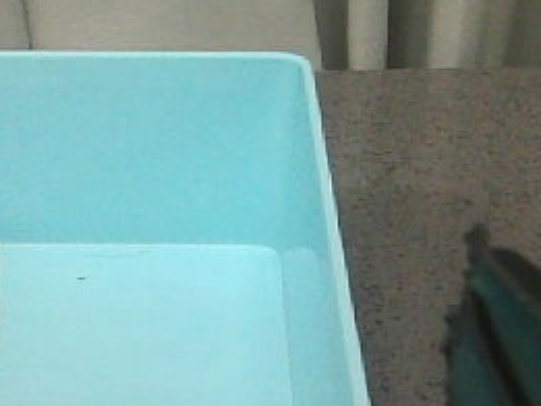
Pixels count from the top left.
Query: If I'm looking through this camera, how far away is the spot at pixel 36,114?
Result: 45.7 cm
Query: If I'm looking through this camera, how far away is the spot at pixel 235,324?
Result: 45.4 cm
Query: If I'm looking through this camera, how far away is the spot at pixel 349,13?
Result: 67.6 cm
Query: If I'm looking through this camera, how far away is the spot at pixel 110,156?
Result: 47.0 cm
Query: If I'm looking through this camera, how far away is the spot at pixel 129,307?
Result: 46.0 cm
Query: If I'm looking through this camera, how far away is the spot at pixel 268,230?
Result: 49.7 cm
